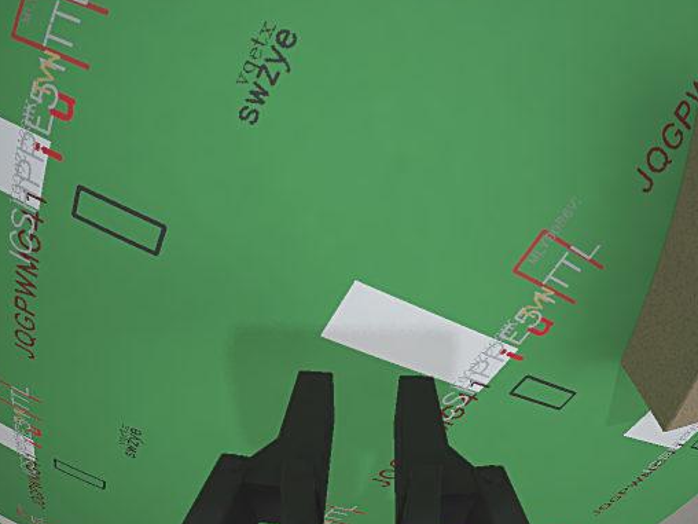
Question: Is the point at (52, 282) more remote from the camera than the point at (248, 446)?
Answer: nope

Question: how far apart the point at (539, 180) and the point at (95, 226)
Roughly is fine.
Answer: 6 inches

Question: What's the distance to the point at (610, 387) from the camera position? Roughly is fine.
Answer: 7 inches

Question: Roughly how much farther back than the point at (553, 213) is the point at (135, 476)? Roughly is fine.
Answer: 3 inches

